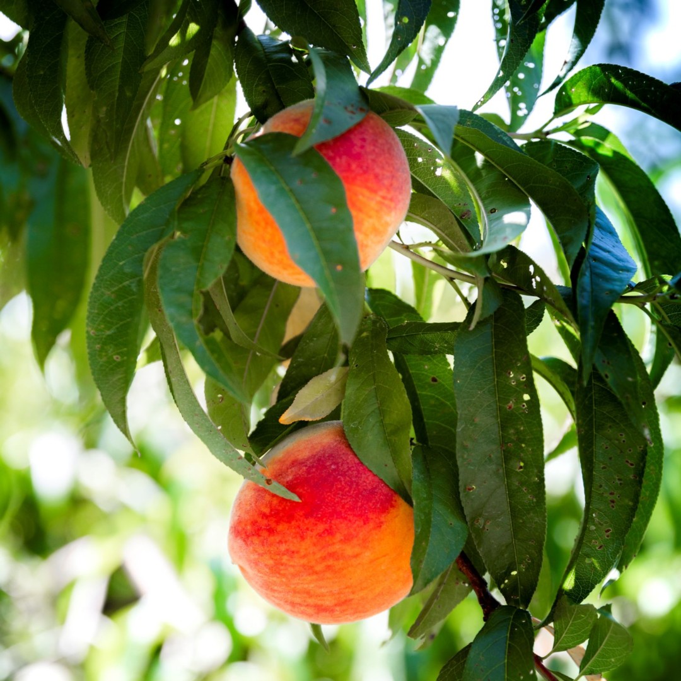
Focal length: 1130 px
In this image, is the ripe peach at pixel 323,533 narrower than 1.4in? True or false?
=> false
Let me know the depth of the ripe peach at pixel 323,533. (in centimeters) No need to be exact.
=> about 43cm
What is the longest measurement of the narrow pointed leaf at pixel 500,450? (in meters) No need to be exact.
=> about 0.11m
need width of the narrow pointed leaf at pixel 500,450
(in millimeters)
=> about 31mm
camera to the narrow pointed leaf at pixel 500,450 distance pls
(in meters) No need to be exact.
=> about 0.41m
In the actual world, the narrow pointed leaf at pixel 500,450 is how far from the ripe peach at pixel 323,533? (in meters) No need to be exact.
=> about 0.07m
